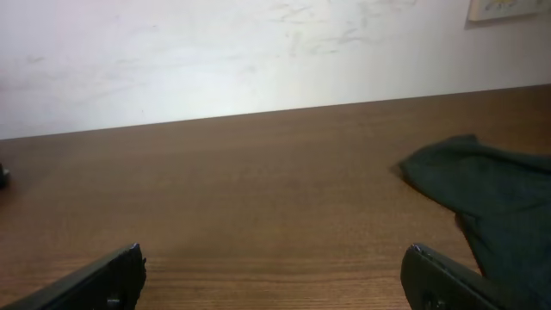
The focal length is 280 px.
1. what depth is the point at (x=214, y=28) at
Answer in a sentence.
The z-distance from the camera to the point at (x=214, y=28) is 21.2 inches.
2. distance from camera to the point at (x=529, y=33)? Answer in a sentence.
Along the camera's viewing axis, the point at (x=529, y=33) is 20.4 inches out.
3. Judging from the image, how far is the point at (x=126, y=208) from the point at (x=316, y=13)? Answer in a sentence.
The vector from the point at (x=126, y=208) to the point at (x=316, y=13) has a length of 18.2 inches.
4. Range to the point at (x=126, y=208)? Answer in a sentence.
The camera is separated from the point at (x=126, y=208) by 15.7 inches.
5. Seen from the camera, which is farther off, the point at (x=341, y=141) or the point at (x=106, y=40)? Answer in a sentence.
Checking the point at (x=341, y=141) against the point at (x=106, y=40), the farther from the camera turns out to be the point at (x=106, y=40).
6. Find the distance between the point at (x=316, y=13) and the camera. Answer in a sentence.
From the viewpoint of this photo, the point at (x=316, y=13) is 20.4 inches away.
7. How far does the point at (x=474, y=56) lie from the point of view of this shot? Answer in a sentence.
The point at (x=474, y=56) lies at roughly 21.5 inches from the camera.
